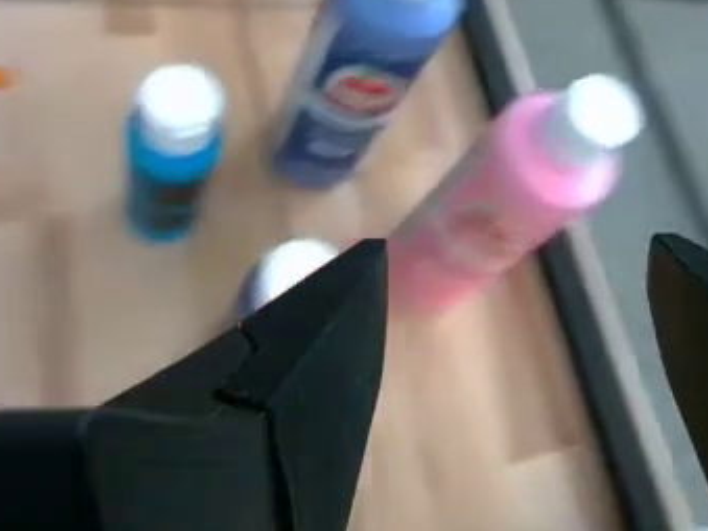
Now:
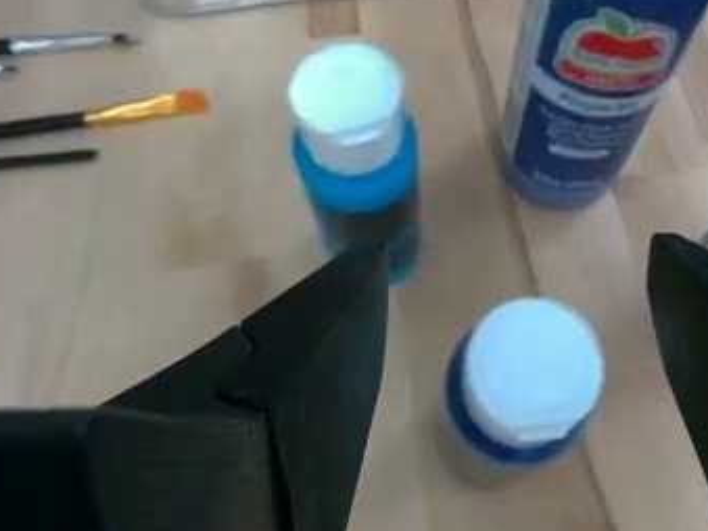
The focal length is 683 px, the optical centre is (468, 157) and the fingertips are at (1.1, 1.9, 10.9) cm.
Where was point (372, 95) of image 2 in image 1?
[204, 104]
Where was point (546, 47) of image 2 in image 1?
[317, 81]
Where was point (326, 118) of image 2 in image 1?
[169, 117]
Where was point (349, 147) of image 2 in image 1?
[180, 139]
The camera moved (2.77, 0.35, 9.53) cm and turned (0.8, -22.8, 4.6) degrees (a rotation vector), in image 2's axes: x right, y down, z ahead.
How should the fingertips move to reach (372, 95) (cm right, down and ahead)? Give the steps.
Match in image 1: (204, 104)
Lens distortion: small
Corrected for the turn = (204, 104) rotated by (-0.8, 22.8, -4.6) degrees = (485, 126)
Disparity in x = 485 − 372 = 113 px
Pixels from centre = 485 − 468 = 17 px
Depth = (focal length × move right − pixels from centre × move ahead) / disparity = (683 × 2.77 − 17 × 9.53) / 113 = (1891.91 − 162.01) / 113 = 1729.9 / 113 = 15.3 cm
Right of the camera = (x − centre x) × depth / focal length = (372 − 468) × 15.3 / 683 = -2.2 cm
Down from the camera = (y − centre y) × depth / focal length = (95 − 157) × 15.3 / 683 = -1.4 cm
Offset = (right, down, depth) − fingertips = (-2.2, -1.4, 15.3) − (1.1, 1.9, 10.9) = (-3.3, -3.3, 4.4) cm
Would the fingertips close on that exact spot? no
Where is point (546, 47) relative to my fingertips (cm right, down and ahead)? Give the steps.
Match in image 1: (317, 81)
Lens distortion: small
Corrected for the turn = (317, 81) rotated by (-0.8, 22.8, -4.6) degrees = (587, 93)
Disparity in y = 93 − 47 = 46 px
Pixels from centre = 93 − 157 = -64 px
Depth = (focal length × move down − pixels from centre × move ahead) / disparity = (683 × 0.35 − (-64) × 9.53) / 46 = (239.05 − (-609.92)) / 46 = 848.97 / 46 = 18.5 cm
Right of the camera = (x − centre x) × depth / focal length = (546 − 468) × 18.5 / 683 = 2.1 cm
Down from the camera = (y − centre y) × depth / focal length = (47 − 157) × 18.5 / 683 = -3.0 cm
Offset = (right, down, depth) − fingertips = (2.1, -3.0, 18.5) − (1.1, 1.9, 10.9) = (1.0, -4.9, 7.6) cm
Would the fingertips close on that exact spot? no
